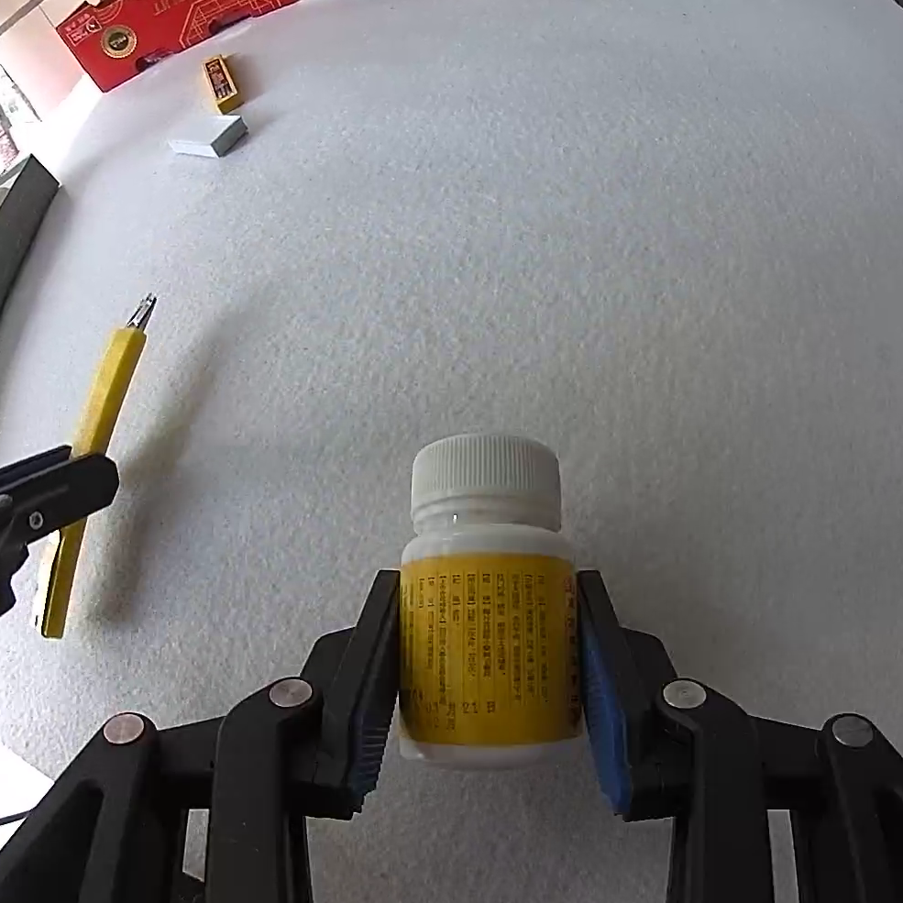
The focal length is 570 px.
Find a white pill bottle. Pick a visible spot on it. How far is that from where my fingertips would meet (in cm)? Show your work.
Where the fingertips would meet: pixel (494, 598), depth ≈ 12.9 cm
White pill bottle: pixel (490, 644), depth ≈ 8.9 cm
Forward = object depth − fingertip depth = 8.9 − 12.9 = -4.0 cm
Right of the fingertips ≈ -0.1 cm
Down from the fingertips ≈ -0.3 cm
Total distance = √(forward² + right² + down²) = √((-4.0)² + (-0.1)² + (-0.3)²) = 4.0 cm
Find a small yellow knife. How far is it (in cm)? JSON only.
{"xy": [104, 400], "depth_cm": 15.7}
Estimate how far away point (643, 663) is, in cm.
8.6
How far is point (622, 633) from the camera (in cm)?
9.1
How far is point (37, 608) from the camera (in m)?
0.139
